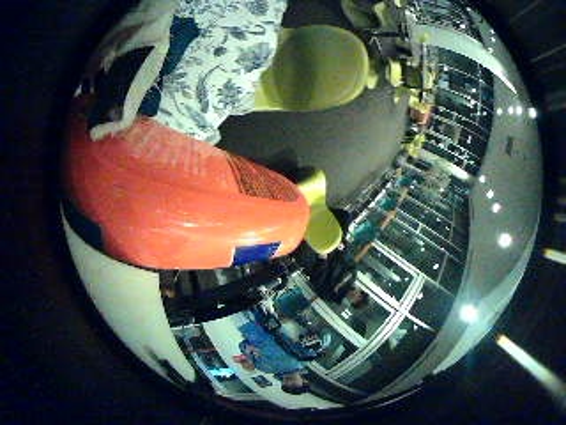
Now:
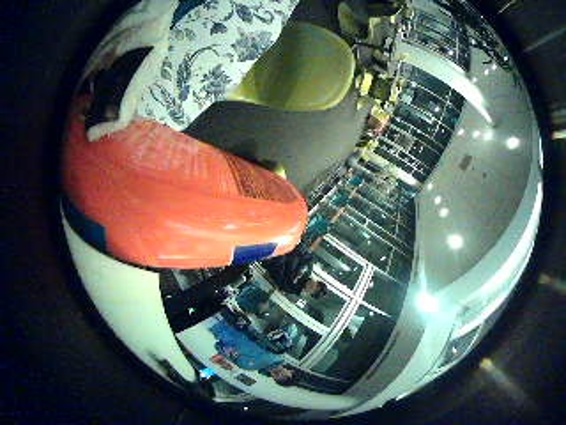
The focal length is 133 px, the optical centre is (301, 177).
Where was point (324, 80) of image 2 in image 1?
[341, 74]
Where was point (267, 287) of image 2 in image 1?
[310, 295]
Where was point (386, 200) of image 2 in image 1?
[440, 201]
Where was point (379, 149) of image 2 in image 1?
[427, 144]
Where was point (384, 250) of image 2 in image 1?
[437, 257]
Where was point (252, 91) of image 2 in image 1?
[275, 98]
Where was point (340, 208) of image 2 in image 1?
[390, 212]
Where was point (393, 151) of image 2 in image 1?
[443, 145]
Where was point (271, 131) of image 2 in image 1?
[308, 138]
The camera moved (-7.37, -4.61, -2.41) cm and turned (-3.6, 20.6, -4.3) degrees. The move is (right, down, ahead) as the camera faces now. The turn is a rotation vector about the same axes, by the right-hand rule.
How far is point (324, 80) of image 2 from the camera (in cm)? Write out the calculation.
Match in image 1: (341, 74)
Lens distortion: too large to triangulate
Estimated depth ≈ 53.9 cm
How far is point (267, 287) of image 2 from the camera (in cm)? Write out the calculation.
Match in image 1: (310, 295)
Lens distortion: too large to triangulate
Estimated depth ≈ 196.2 cm
